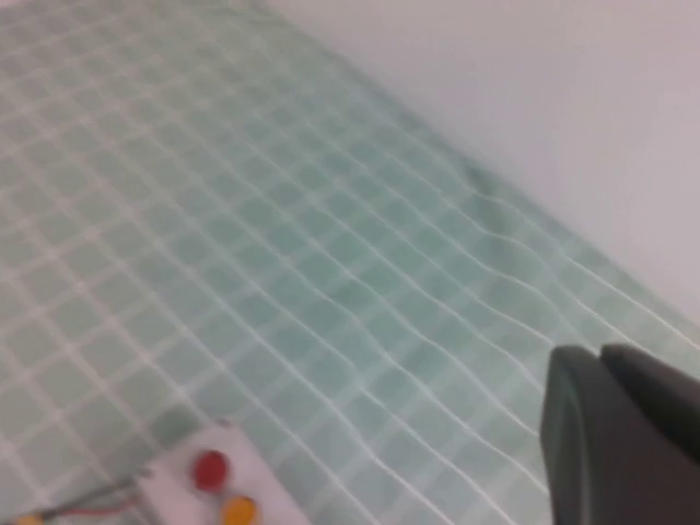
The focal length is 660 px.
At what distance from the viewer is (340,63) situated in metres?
0.876

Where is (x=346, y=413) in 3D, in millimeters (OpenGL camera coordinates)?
(4, -122, -560)

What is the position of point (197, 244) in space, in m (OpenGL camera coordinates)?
(-0.141, 0.025, -0.647)

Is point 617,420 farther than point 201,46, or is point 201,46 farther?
point 201,46

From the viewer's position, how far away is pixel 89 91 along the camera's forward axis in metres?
0.762

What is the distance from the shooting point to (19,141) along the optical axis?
69.3 centimetres

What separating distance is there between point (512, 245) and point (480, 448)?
0.247 metres

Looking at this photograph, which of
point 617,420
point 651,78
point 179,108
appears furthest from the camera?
point 179,108

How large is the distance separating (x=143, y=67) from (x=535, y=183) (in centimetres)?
48.4

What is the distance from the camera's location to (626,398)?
84 mm

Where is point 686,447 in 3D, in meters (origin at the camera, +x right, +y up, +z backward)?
(0.034, -0.018, -0.066)

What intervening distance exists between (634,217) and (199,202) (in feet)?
1.452

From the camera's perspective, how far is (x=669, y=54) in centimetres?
54.9

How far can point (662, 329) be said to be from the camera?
0.678m

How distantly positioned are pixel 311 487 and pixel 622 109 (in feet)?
1.427

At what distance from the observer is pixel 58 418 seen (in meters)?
0.514

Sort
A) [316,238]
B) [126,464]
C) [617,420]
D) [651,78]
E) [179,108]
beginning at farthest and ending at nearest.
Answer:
[179,108]
[316,238]
[651,78]
[126,464]
[617,420]

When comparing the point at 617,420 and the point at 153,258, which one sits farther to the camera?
the point at 153,258

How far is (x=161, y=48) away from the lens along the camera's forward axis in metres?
0.834

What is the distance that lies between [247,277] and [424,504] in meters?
0.260

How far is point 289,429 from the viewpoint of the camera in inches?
21.34

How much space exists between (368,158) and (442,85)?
0.394 ft

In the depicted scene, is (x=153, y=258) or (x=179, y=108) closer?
(x=153, y=258)
